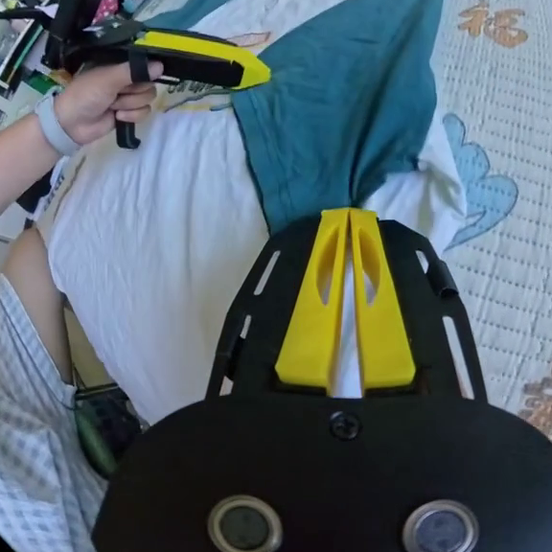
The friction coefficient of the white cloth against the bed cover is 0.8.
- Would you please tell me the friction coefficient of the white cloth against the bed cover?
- It is 0.8
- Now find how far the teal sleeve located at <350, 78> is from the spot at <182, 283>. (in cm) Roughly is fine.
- 22 cm
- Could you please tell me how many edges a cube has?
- A cube has twelve edges.
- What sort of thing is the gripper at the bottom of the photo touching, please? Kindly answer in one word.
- Fabric
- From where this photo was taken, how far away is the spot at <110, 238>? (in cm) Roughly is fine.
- 31 cm
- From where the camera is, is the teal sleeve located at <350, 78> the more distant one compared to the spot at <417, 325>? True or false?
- True
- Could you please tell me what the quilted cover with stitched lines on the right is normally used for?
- Covering a bed
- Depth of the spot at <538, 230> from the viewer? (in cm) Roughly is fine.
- 11 cm
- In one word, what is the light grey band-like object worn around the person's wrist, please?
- Wristband
